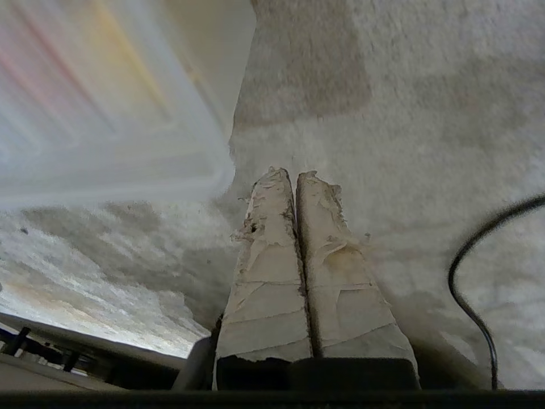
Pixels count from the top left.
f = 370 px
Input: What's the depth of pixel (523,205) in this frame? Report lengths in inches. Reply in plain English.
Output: The camera is separated from pixel (523,205) by 9.6 inches.
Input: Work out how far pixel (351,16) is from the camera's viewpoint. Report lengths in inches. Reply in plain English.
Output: The range from the camera to pixel (351,16) is 7.2 inches.
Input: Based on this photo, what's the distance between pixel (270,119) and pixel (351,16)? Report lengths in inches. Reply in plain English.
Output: The distance from pixel (270,119) to pixel (351,16) is 3.3 inches.
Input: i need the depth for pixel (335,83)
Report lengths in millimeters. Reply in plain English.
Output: Pixel (335,83) is at a depth of 213 millimeters.
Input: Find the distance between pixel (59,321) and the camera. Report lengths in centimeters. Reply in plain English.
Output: The distance between the lens and pixel (59,321) is 104.8 centimeters.
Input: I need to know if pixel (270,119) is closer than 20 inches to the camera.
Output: Yes
